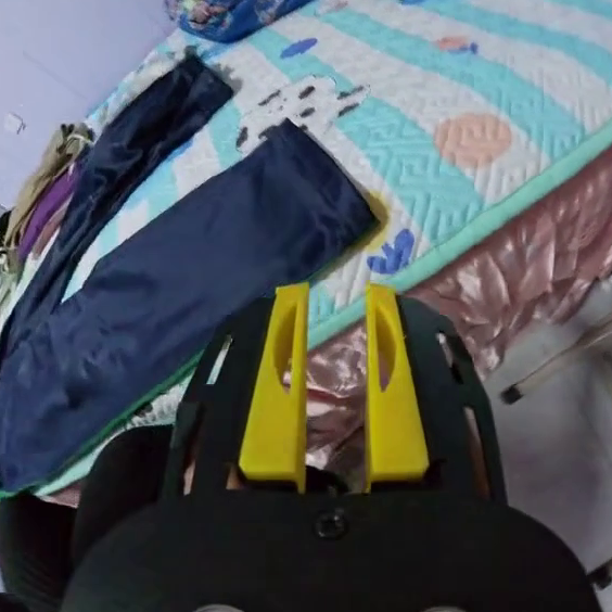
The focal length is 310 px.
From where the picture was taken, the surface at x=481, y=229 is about 21.0 centimeters away.
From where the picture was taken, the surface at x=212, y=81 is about 47.9 centimeters away.
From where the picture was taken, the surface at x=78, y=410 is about 36.7 centimeters away.
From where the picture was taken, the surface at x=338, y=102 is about 33.1 centimeters away.
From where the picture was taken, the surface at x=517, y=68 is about 21.3 centimeters away.
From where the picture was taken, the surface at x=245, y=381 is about 8.1 centimeters away.
